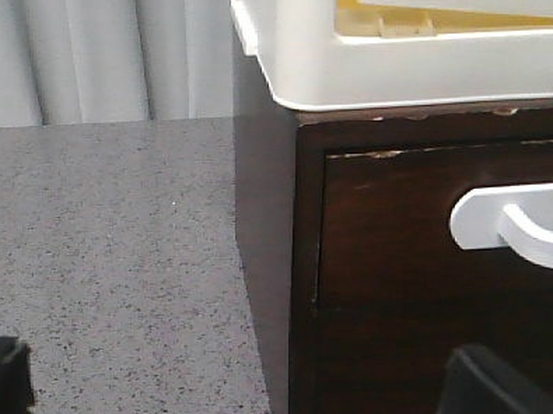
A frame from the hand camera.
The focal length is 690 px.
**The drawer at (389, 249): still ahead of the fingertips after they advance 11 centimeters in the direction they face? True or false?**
True

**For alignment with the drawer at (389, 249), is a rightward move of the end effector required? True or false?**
True

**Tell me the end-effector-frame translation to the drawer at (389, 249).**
Right by 6.9 centimeters, down by 5.8 centimeters, forward by 17.7 centimeters

